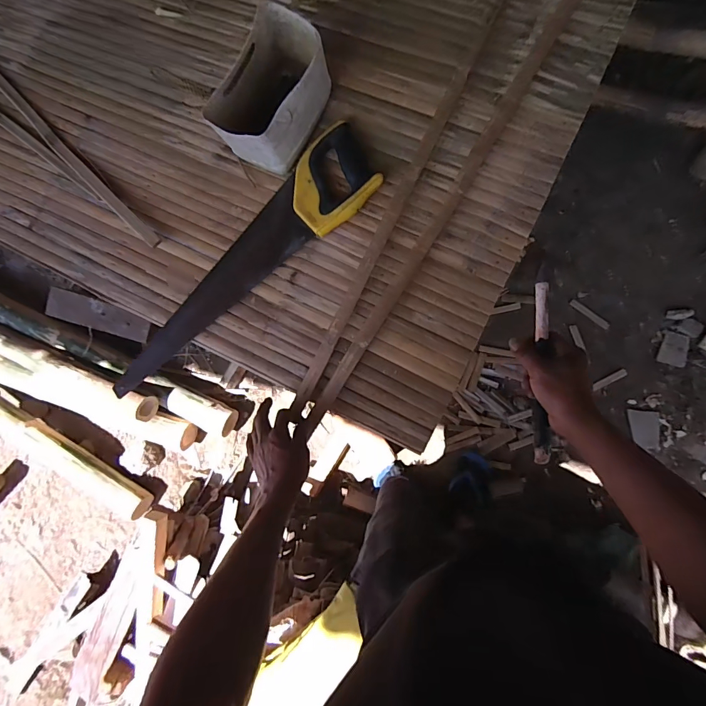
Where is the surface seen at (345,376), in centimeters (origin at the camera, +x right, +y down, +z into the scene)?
(-1.2, 3.7, 62.6)

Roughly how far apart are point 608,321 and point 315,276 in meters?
1.109

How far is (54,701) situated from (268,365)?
1733 millimetres

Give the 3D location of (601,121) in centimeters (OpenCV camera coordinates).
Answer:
(80.7, -75.2, 127.1)

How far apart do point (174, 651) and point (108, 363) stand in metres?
1.345

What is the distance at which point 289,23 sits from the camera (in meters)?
0.606

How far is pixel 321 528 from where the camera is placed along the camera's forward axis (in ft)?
4.198

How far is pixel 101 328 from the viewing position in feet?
4.880

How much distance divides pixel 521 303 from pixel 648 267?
0.411m

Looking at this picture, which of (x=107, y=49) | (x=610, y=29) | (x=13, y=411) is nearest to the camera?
(x=610, y=29)

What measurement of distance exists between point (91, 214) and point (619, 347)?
4.917 ft

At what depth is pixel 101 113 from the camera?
0.786 meters

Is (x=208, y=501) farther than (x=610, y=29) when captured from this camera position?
Yes

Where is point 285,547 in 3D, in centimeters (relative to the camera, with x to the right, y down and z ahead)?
(-19.3, 56.0, 112.6)

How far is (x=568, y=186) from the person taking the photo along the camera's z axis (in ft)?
4.383

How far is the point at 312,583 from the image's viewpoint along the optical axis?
3.383ft

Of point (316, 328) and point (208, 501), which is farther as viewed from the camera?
point (208, 501)

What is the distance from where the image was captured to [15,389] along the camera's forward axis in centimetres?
151.1

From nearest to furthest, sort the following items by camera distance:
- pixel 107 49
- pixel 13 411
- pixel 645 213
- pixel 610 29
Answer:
pixel 610 29 < pixel 107 49 < pixel 645 213 < pixel 13 411

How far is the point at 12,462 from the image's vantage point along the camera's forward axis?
1.553 m

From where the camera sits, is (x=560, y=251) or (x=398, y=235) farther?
(x=560, y=251)

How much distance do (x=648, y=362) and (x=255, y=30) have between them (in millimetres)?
1396

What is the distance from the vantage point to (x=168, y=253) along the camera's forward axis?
70.3 centimetres
